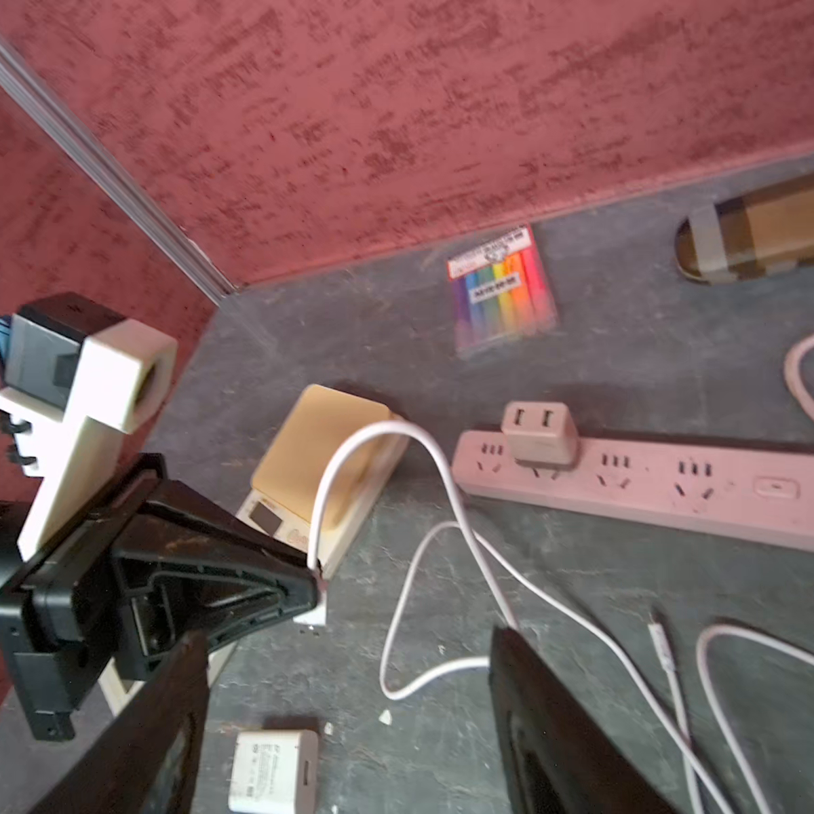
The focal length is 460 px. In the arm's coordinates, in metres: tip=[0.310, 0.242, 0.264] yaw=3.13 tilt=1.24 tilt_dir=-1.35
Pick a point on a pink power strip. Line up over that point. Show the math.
Pink power strip: pixel (782, 498)
Where the gripper would land: (593, 761)
Offset right in the image: about 0.136 m
Offset up in the image: about 0.103 m
Image right, in the arm's axes = (cos(yaw), sin(yaw)) = (cos(3.13), sin(3.13)) = (-1.000, 0.012)
Image up, in the arm's axes = (-sin(yaw), cos(yaw)) = (-0.012, -1.000)
Move = offset right * image right + offset up * image up = 0.136 * (-1.000, 0.012) + 0.103 * (-0.012, -1.000) = (-0.137, -0.101) m
Target = tip + move = (0.310, 0.242) + (-0.137, -0.101) = (0.173, 0.141) m
Distance to move = sqrt((-0.137)^2 + (-0.101)^2) = 0.170 m
Lined up before moving (within 0.02 m)? 0.170 >= 0.02, so no
